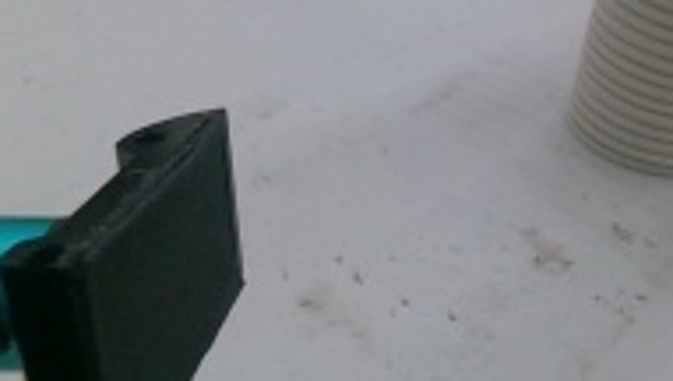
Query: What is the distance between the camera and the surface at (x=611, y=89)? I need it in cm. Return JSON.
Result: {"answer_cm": 27.3}
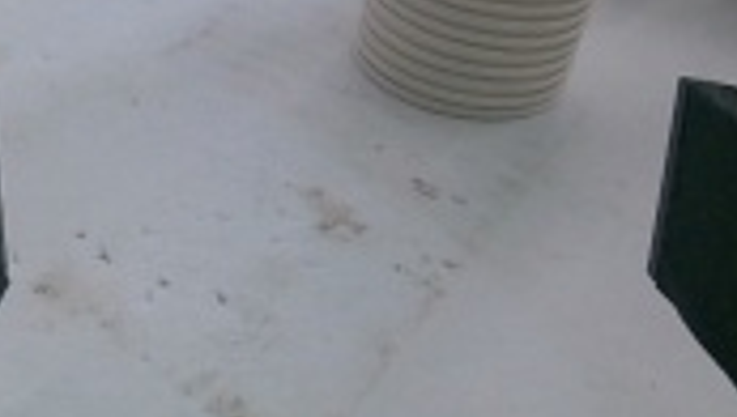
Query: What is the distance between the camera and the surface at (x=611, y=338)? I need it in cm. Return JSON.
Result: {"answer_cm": 23.1}
